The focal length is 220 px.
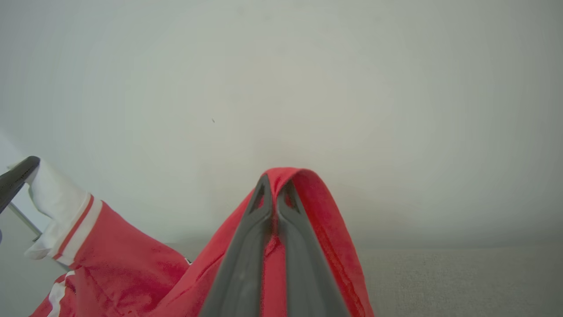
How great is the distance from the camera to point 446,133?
33.5cm

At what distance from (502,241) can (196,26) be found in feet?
2.248

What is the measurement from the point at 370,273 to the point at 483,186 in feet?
0.817

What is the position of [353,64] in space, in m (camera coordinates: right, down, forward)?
(0.110, -0.172, 0.329)

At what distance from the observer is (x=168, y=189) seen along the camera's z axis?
1.947 feet

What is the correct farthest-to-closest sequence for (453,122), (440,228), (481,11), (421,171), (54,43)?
(54,43) > (440,228) > (421,171) > (453,122) > (481,11)

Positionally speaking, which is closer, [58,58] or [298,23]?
[298,23]

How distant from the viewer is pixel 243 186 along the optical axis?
1.662 feet

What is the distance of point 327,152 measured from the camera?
40.8 cm

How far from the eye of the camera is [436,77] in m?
0.305

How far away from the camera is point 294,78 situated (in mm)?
365

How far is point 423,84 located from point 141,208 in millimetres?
784

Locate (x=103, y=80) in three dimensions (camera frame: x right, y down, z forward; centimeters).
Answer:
(-42.6, -22.6, 49.6)

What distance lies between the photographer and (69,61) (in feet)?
1.650

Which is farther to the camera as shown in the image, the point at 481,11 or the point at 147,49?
the point at 147,49

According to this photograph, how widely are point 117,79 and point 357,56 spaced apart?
1.700 ft

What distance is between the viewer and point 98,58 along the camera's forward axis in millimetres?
472

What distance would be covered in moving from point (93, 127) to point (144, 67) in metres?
0.280

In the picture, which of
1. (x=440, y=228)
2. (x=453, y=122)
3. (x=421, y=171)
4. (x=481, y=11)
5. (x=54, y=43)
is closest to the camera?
(x=481, y=11)

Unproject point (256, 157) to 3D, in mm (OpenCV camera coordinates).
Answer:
(-54, -38, 459)

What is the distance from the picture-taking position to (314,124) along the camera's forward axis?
391 millimetres

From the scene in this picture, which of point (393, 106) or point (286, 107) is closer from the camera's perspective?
point (393, 106)

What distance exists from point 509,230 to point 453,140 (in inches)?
8.48
